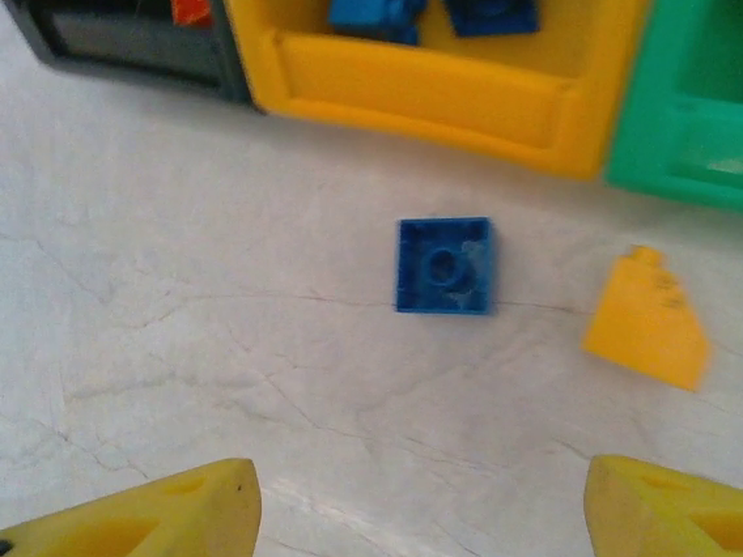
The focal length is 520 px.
The green container at (701,137) sits, compared with the blue brick at (446,255), to the right in the photo.
To come in line with the gripper, the yellow-orange container at (530,100) has to travel across the image to the left.
Carrying the yellow lego at (646,328) to the yellow-orange container at (530,100) means a horizontal move to the left in the frame.
Along the image's vertical axis, the yellow-orange container at (530,100) is displaced from the blue brick at (446,255) in this direction: up.
In image terms, the vertical direction the green container at (701,137) must move to reach the blue brick at (446,255) is down.
The answer for where the yellow-orange container at (530,100) is vertically in the image relative to the yellow lego at (646,328) is up.
